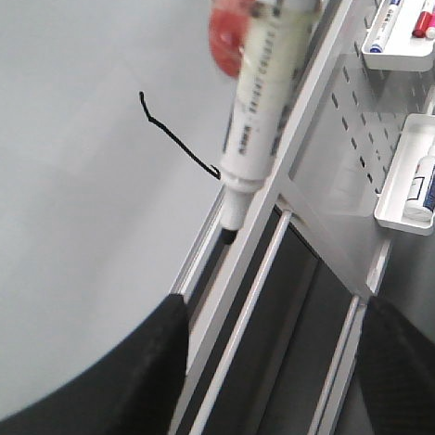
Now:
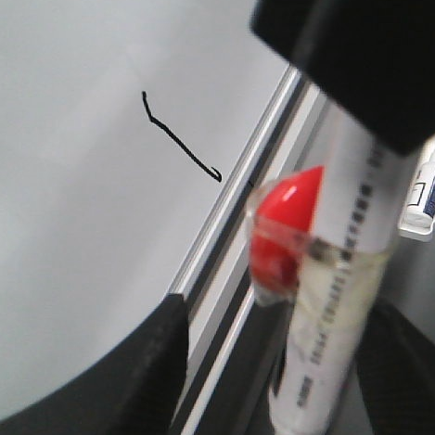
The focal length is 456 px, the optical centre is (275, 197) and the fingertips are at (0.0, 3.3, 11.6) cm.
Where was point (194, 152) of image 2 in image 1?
[193, 151]
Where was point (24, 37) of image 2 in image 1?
[25, 45]
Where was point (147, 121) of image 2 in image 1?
[145, 121]
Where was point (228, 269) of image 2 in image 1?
[227, 273]
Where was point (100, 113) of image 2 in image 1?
[100, 115]
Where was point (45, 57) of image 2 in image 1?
[46, 64]
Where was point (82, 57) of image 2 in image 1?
[81, 62]
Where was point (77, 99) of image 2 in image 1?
[78, 103]
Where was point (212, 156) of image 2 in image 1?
[211, 154]
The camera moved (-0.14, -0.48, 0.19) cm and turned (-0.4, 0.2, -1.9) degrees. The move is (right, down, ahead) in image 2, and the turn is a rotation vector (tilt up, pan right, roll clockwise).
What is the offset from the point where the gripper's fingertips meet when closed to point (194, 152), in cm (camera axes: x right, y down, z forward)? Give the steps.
Same point in image 1: (193, 151)
Lens distortion: small
Corrected for the turn = (193, 151) rotated by (0.4, -0.2, 1.9) degrees = (193, 145)
Shift in y = 145 - 152 = -7 px, too small to triangulate
Estimated depth ≈ 32.3 cm
Right of the camera = (x - centre x) · depth / focal length = (194 - 275) · 32.3 / 456 = -5.7 cm
Down from the camera = (y - centre y) · depth / focal length = (152 - 197) · 32.3 / 456 = -3.2 cm
Offset = (right, down, depth) - fingertips = (-5.7, -3.2, 32.3) - (0.0, 3.3, 11.6) = (-5.7, -6.5, 20.7) cm
Between the fingers? no
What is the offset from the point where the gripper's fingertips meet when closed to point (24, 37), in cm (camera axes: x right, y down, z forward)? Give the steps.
Same point in image 1: (25, 45)
Lens distortion: small
Corrected for the turn = (25, 45) rotated by (0.4, -0.2, 1.9) degrees = (28, 33)
Shift in x = 28 - 24 = 4 px, too small to triangulate
Estimated depth ≈ 21.4 cm
Right of the camera ≈ -11.6 cm
Down from the camera ≈ -7.4 cm
Offset = (right, down, depth) - fingertips = (-11.6, -7.4, 21.4) - (0.0, 3.3, 11.6) = (-11.6, -10.7, 9.8) cm
Between the fingers? no
